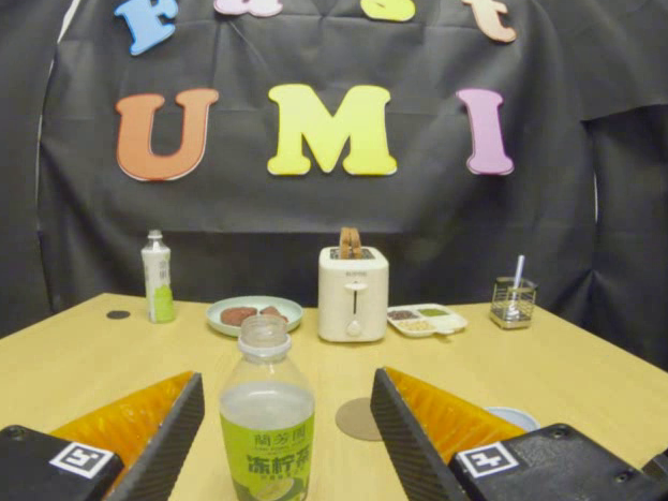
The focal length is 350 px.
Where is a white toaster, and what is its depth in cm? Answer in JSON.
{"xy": [352, 294], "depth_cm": 59.5}
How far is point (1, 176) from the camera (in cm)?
68.0
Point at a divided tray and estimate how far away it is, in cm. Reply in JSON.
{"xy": [425, 319], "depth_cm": 67.2}
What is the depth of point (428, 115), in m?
0.92
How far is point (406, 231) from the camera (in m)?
0.91
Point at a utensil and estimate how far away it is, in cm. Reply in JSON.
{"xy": [514, 301], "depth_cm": 62.2}
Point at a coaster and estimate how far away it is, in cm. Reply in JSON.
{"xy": [358, 421], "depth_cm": 33.2}
